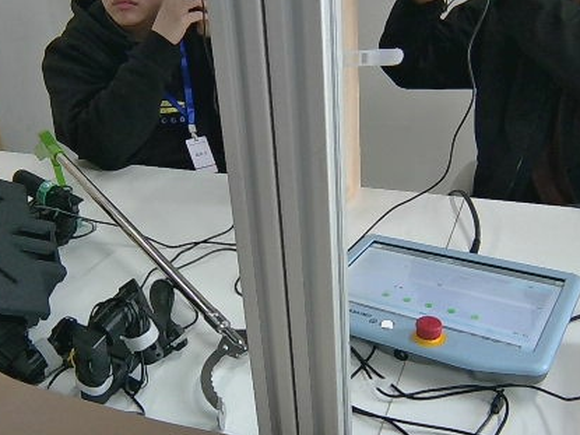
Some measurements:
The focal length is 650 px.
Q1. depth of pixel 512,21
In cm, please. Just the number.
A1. 116.9

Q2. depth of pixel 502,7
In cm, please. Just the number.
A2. 118.5

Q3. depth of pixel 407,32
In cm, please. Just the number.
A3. 141.0

